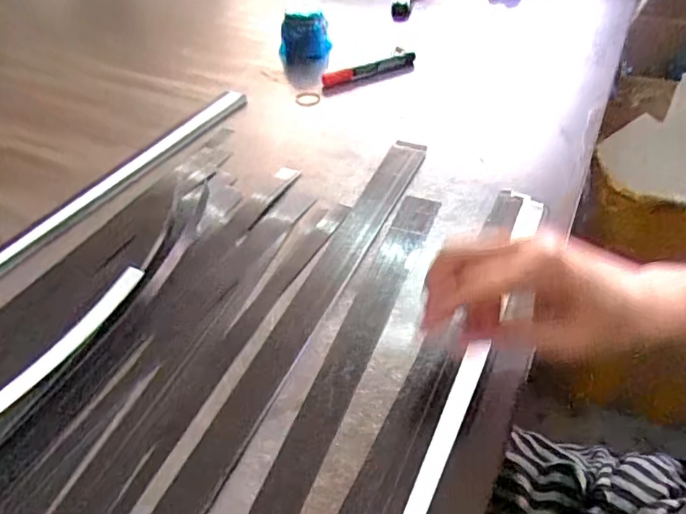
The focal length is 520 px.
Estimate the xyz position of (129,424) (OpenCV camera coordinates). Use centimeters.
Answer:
(-13.1, 10.3, 31.9)

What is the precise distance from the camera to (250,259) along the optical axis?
0.416 meters

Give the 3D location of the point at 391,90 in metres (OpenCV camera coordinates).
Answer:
(0.065, -0.226, 0.707)

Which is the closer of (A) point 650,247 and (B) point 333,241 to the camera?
(B) point 333,241

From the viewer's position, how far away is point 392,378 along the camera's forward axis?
0.328 m

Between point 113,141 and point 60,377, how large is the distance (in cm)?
33.2

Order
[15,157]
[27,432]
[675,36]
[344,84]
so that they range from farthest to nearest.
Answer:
[675,36] > [344,84] > [15,157] > [27,432]

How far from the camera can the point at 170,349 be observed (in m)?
0.352

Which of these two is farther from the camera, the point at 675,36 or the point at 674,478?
the point at 675,36

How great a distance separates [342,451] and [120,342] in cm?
16.7

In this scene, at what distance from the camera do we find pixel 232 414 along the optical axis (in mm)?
313

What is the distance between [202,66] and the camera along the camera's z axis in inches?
28.94

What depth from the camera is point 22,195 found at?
1.640ft

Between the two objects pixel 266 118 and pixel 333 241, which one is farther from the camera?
pixel 266 118

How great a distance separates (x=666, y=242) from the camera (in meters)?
0.840

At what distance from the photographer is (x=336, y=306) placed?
0.377m

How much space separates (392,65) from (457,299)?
19.75 inches

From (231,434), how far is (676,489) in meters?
0.360

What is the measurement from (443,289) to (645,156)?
3.401 ft

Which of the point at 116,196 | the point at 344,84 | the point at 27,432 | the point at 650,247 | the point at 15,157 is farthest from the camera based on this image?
the point at 650,247

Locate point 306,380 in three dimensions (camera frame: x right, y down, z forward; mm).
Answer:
(-23, 78, 327)

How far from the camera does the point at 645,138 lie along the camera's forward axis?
1084mm

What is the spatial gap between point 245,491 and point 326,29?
661 millimetres
